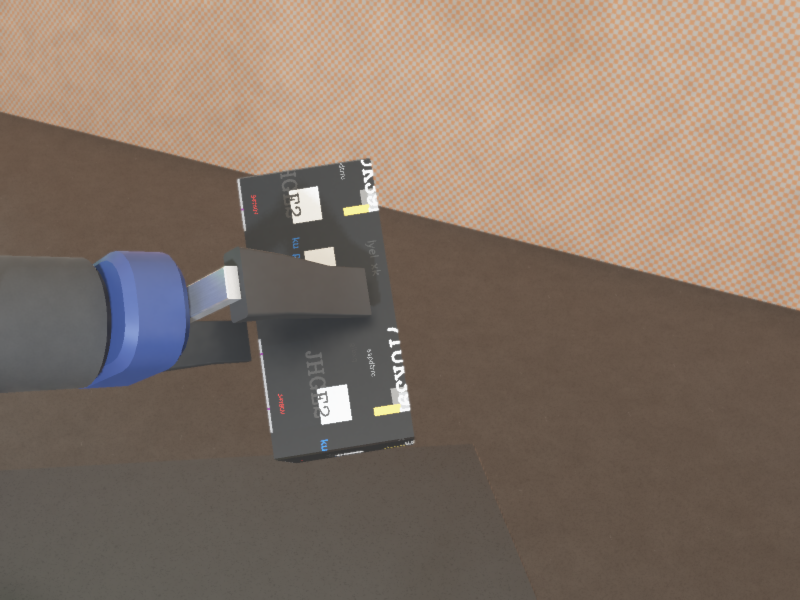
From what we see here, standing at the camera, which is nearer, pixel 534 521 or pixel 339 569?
pixel 339 569

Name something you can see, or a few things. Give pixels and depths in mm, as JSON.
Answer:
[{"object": "box", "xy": [328, 359], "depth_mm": 425}]

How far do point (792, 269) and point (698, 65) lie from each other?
2.016 feet

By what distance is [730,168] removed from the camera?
2652 millimetres

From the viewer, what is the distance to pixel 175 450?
1.965m

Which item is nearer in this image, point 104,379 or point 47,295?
point 47,295

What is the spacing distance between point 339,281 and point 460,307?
2208mm

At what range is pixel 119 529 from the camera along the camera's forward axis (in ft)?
2.690

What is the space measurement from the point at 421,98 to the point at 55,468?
7.518 feet

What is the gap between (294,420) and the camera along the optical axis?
1.379 ft

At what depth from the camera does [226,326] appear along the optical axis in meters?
0.484

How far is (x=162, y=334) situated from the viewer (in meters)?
0.368

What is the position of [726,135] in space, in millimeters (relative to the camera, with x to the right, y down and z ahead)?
(877, -442, 2624)

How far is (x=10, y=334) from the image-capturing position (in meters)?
0.344

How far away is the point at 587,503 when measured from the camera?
6.197ft

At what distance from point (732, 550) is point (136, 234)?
6.249ft

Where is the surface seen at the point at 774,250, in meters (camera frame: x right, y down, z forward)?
(1.027, -0.136, 2.679)

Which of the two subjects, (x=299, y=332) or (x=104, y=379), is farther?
(x=299, y=332)
